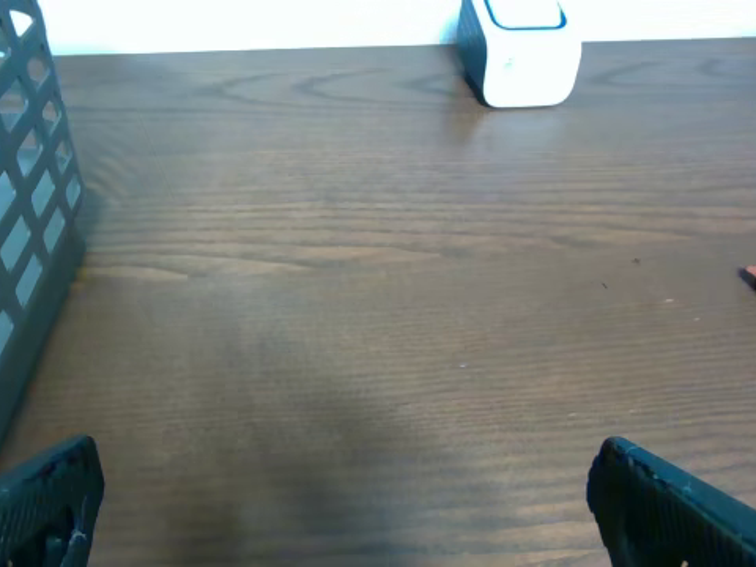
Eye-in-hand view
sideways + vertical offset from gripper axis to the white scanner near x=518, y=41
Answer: 14.8 centimeters to the right, then 6.7 centimeters up
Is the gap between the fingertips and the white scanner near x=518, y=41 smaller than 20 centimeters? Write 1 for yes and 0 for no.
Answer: 0
